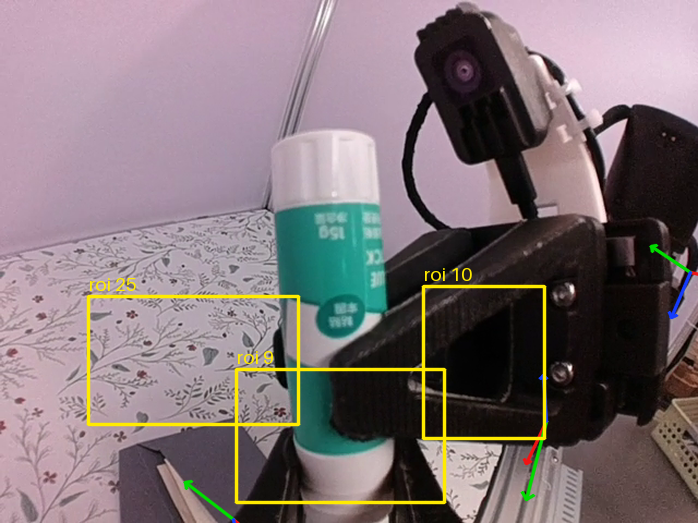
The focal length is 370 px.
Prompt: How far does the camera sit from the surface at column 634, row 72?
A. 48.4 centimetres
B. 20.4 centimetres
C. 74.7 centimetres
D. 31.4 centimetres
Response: A

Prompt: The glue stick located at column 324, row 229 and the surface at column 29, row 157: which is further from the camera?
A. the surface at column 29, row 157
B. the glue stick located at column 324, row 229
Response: A

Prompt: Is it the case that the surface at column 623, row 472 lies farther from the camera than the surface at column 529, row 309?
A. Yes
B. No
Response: A

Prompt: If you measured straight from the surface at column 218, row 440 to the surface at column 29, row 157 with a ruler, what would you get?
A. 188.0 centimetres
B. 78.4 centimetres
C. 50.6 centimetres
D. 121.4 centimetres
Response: C

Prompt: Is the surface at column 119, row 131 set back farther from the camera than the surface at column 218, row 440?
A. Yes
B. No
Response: A

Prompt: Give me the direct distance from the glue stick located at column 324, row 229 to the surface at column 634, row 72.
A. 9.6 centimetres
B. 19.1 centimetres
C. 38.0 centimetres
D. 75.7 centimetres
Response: D

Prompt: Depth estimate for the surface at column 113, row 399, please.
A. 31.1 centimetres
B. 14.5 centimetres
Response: A

